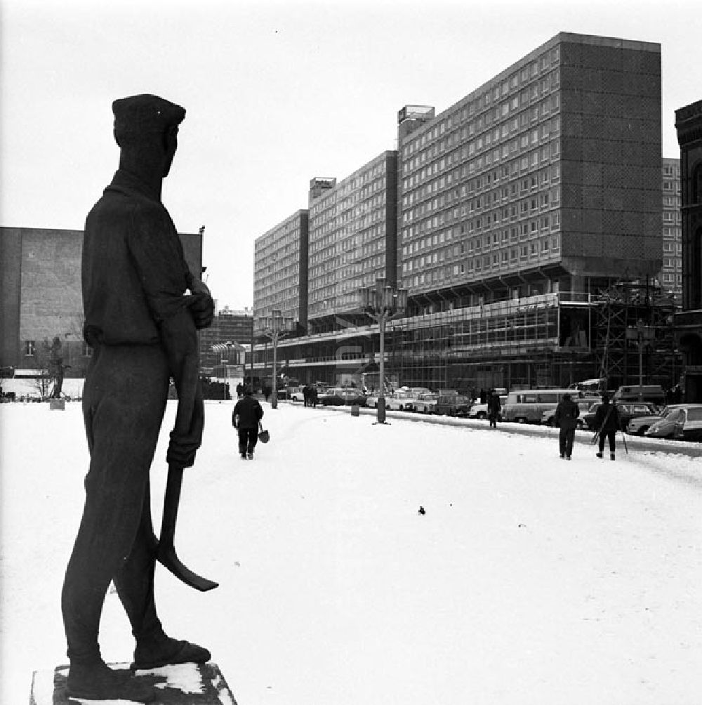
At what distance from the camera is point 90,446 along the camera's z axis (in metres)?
4.01

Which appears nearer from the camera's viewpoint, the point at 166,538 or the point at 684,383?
the point at 166,538

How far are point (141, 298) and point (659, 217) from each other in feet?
254

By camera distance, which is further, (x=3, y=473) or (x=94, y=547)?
(x=3, y=473)

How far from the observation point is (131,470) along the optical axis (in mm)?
3928

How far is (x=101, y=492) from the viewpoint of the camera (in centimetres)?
388

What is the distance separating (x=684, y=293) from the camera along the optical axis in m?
48.2

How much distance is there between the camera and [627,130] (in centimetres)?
7462

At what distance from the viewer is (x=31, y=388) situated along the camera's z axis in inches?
2621

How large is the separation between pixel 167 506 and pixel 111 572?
0.43m

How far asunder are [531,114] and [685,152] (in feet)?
103

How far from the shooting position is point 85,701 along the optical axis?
3725 mm

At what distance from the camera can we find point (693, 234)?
4744 cm

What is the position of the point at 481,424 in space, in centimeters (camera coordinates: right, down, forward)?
(598, 329, 3884)

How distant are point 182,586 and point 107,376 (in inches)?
176

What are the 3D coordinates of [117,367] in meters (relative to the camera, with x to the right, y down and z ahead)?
(-1.09, 0.07, 3.96)

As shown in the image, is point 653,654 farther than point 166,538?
Yes

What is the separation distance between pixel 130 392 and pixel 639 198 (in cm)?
7667

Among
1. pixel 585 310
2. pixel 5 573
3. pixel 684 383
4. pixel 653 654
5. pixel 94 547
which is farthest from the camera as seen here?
pixel 585 310

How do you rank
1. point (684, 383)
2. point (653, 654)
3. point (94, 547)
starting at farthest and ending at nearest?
point (684, 383) → point (653, 654) → point (94, 547)

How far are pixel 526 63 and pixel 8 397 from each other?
5373cm

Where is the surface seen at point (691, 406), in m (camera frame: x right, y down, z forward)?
(12.57, 1.98, 31.36)

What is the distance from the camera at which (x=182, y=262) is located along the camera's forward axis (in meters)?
4.25
